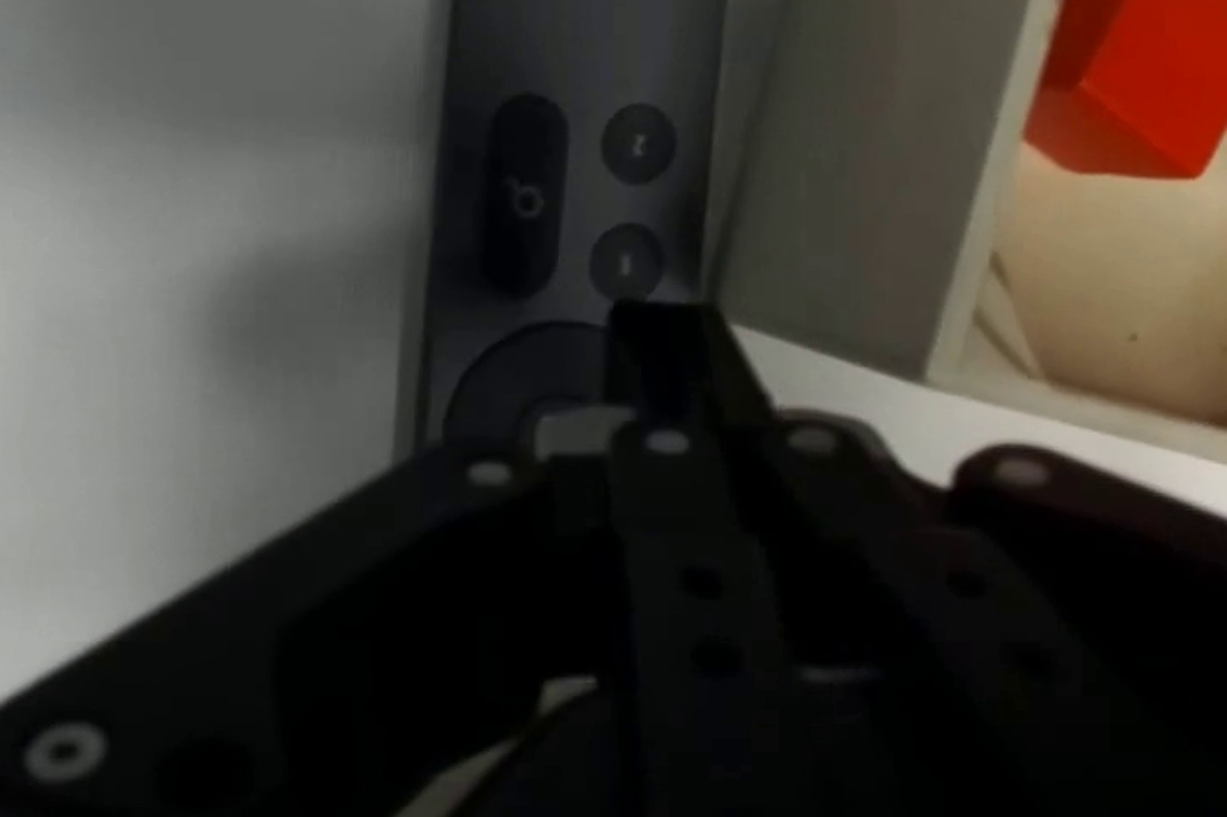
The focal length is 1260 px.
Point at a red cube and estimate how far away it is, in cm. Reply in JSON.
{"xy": [1153, 62], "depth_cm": 20.0}
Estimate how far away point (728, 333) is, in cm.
15.7
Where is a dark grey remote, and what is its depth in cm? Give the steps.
Pixel: (585, 19)
Edge pixels: (436, 129), (710, 158)
Size in the image = √((710 − 436)² + (158 − 129)²) = 276 px
Physical size ≈ 4.7 cm
Depth = focal length × physical size ÷ size in the image = 1260 × 4.7 ÷ 276 = 21.5 cm
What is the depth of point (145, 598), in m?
0.20
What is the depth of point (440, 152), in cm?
20.0
